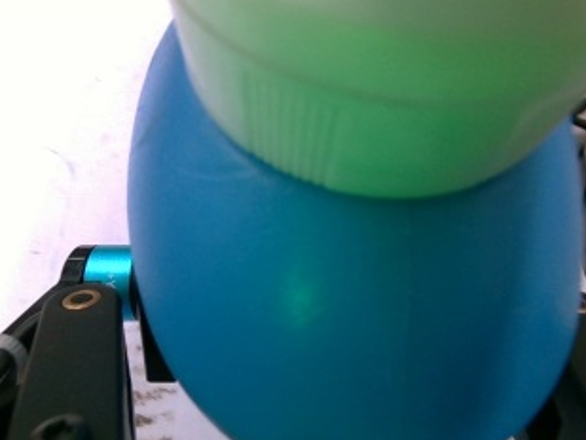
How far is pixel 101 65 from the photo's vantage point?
0.971ft

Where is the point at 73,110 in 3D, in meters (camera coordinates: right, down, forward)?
(-0.154, -0.076, 0.276)

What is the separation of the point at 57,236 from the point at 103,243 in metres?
0.029

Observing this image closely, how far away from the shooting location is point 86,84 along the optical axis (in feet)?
0.943

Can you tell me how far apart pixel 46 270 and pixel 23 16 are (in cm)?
22.7

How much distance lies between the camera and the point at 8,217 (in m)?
0.237

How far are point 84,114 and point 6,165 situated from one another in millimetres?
60

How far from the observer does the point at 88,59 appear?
0.977 feet

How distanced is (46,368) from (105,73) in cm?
29.0

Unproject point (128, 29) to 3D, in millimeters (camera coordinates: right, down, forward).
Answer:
(-130, -150, 314)

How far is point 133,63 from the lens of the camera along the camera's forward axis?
0.979 feet

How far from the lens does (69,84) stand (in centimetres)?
28.6

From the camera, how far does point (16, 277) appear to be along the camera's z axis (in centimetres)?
22.1

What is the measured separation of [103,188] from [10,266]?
0.068 metres

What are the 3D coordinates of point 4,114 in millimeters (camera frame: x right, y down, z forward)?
(-201, -74, 271)

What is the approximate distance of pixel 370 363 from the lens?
5.5 cm

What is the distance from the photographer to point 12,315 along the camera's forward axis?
212mm
